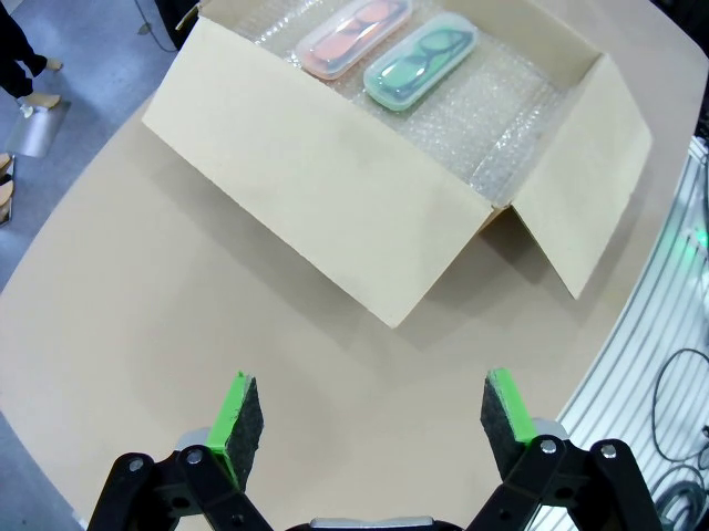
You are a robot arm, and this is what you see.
Question: How far from the camera would you say the spot at <534, 310> is?
Answer: 38.2 centimeters

Question: Estimate how far from the lens the spot at <435, 435> is.
Answer: 35.9 centimeters

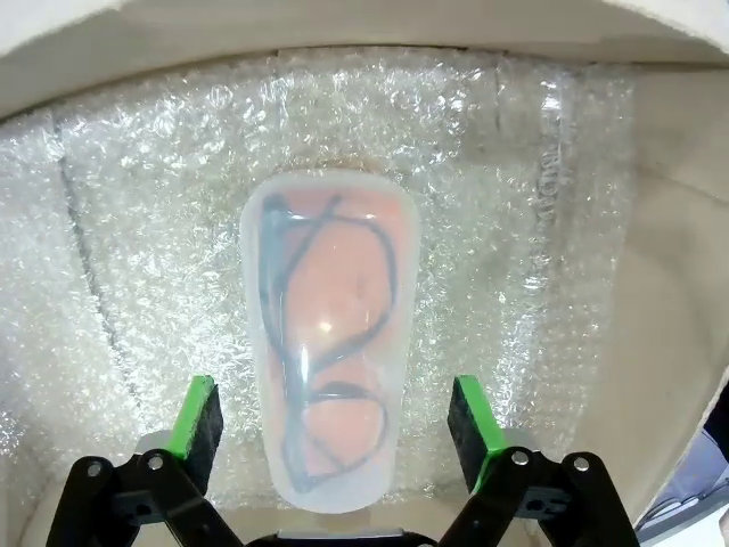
Question: How far from the camera would you say the spot at <480, 41> is?
Answer: 11.4 centimeters

Question: Estimate how far from the lens the spot at <420, 319> is.
Answer: 17.3 centimeters

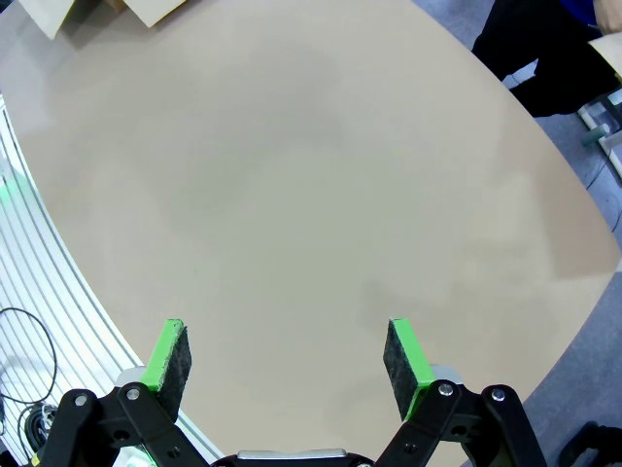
Question: How far from the camera would you say the spot at <289, 307> is?
Answer: 37.3 centimeters

Question: Estimate how far from the lens the spot at <468, 277> is.
Answer: 38.0 centimeters

